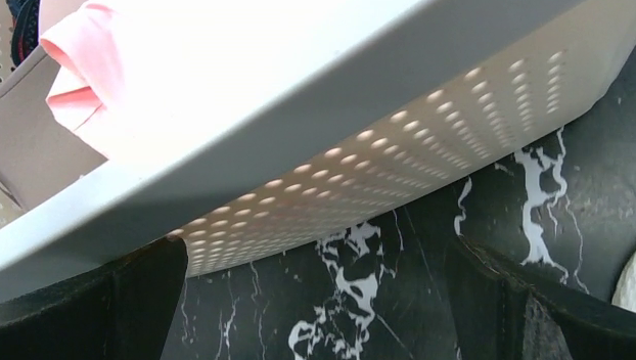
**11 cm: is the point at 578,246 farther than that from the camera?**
Yes.

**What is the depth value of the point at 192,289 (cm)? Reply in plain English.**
The range from the camera to the point at 192,289 is 32.3 cm.

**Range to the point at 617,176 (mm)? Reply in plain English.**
The point at 617,176 lies at roughly 205 mm from the camera.

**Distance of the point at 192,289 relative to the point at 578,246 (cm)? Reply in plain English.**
A straight line from the point at 578,246 to the point at 192,289 would be 25.0 cm long.

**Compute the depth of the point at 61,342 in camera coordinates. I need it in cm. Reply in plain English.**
Measured from the camera, the point at 61,342 is 8.0 cm away.

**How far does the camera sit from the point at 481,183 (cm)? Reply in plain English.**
The distance between the lens and the point at 481,183 is 23.6 cm.

